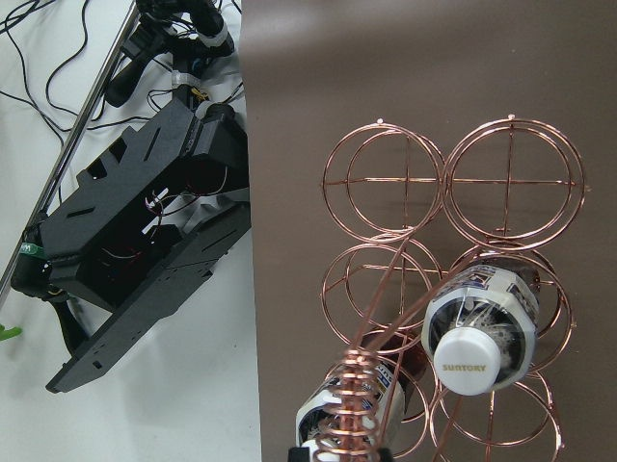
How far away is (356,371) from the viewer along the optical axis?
301 mm

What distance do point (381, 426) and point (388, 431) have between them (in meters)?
0.02

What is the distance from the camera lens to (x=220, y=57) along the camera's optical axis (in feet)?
2.09

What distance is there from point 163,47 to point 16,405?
68.2 centimetres

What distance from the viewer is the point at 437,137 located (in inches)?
17.79

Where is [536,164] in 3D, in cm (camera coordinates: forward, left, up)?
(42.3, -21.5, 6.6)

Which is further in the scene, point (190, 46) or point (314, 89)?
point (190, 46)

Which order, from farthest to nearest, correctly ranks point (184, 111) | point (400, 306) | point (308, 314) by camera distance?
point (184, 111), point (308, 314), point (400, 306)

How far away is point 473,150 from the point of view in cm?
44.0

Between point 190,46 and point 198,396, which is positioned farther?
point 198,396

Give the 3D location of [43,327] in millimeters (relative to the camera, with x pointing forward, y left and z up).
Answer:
(780, 462, -164)

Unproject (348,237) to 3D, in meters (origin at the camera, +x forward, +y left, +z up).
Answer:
(0.487, -0.043, -0.004)

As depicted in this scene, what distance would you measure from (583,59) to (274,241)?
35.3 centimetres

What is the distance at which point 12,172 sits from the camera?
2.581 feet

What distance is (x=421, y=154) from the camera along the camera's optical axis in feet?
1.50

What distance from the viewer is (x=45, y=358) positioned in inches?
30.71

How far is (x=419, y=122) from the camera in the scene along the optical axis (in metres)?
0.46

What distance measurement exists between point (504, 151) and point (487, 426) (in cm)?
27.4

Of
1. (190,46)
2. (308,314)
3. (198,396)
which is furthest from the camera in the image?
(198,396)

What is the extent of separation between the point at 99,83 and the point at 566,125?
2.055 feet

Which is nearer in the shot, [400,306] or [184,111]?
[400,306]

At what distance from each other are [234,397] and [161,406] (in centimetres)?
13.4

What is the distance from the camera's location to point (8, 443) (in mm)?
813
